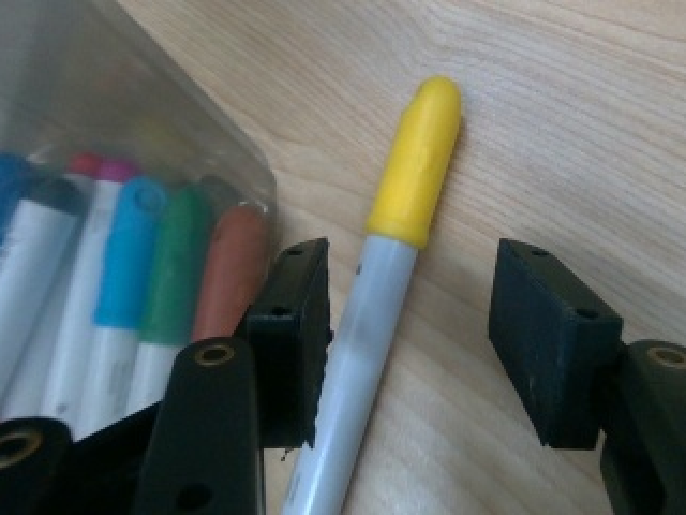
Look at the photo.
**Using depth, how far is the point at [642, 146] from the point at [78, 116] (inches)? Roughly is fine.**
7 in

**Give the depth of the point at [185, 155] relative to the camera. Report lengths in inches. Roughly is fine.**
6 in

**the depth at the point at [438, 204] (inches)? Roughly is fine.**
5 in

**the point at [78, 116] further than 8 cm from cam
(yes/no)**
yes

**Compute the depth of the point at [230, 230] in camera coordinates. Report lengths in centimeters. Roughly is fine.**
13 cm

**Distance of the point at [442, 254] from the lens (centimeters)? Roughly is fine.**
13 cm

